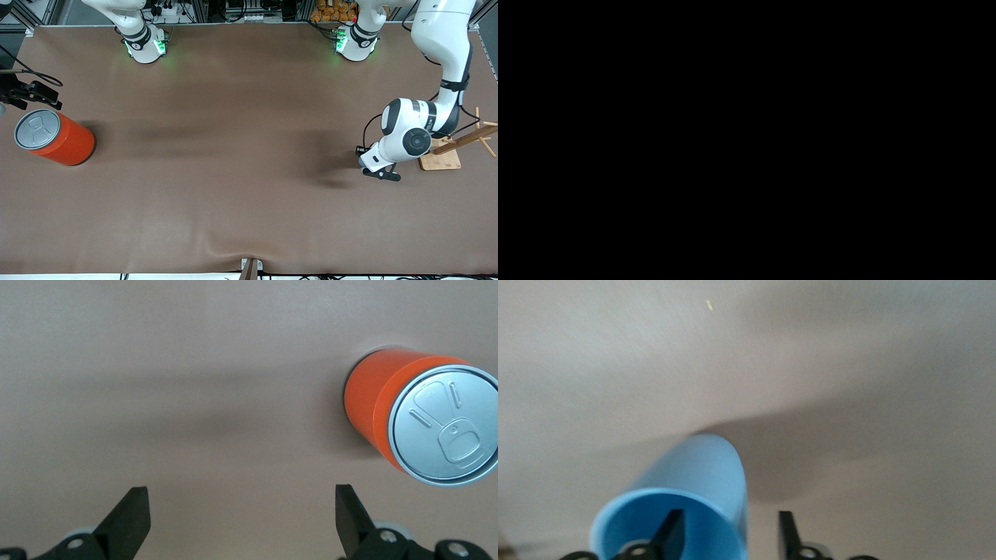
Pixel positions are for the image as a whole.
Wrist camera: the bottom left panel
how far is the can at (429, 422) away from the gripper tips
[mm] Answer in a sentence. The can at (429, 422) is 337 millimeters away.
